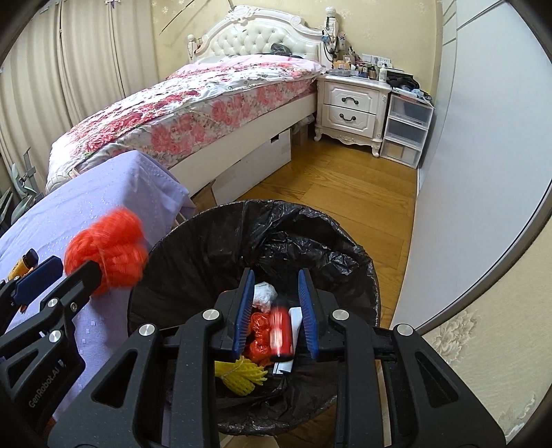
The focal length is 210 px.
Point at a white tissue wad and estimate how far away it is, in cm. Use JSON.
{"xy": [265, 293], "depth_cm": 29.0}
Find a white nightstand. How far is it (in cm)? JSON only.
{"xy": [351, 103], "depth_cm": 127.8}
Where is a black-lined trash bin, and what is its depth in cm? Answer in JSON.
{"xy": [275, 238], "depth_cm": 27.5}
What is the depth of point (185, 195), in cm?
37.7
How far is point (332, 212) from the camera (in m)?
1.073
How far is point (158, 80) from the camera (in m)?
2.234
